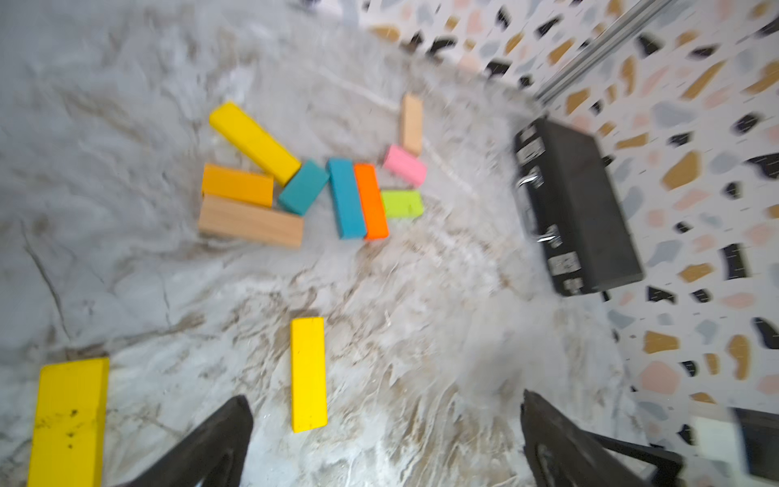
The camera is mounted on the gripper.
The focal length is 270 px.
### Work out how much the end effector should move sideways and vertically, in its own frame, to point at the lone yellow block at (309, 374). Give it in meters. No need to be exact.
left 0.07m, down 0.12m

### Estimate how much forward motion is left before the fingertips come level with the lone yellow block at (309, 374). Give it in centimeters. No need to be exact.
12cm

